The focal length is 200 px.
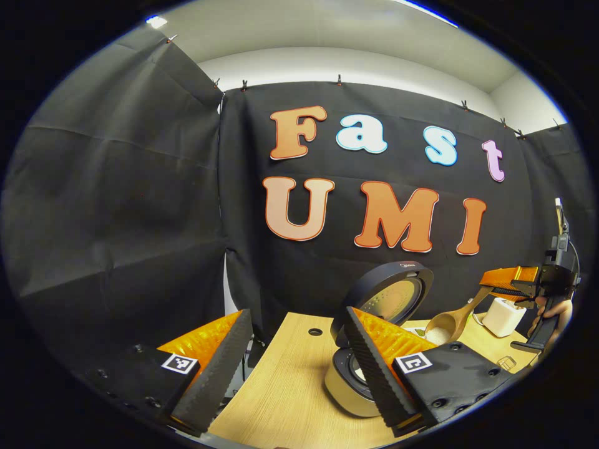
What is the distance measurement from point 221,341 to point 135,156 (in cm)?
66.8

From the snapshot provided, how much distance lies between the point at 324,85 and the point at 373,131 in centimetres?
41.8

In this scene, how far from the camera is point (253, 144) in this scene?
931 millimetres

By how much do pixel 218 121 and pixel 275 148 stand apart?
414 mm

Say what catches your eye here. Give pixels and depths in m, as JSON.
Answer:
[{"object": "rice cooker", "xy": [391, 298], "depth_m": 0.368}]

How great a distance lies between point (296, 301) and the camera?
94.1 centimetres

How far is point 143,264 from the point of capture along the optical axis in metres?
0.482

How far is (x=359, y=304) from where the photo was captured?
31.0 cm

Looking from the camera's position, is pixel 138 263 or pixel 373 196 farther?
pixel 373 196

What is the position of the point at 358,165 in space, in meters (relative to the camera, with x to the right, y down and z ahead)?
(0.260, -0.295, 0.819)

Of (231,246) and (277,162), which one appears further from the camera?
(231,246)

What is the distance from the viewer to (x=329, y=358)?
0.510 metres

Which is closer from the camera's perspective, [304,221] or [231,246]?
[304,221]

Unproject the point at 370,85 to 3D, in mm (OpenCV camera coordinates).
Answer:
(389, -854, 776)

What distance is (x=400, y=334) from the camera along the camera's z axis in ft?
0.300

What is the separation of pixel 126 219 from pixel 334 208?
784mm

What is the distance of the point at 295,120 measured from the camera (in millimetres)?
866

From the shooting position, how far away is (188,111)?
2.151 ft
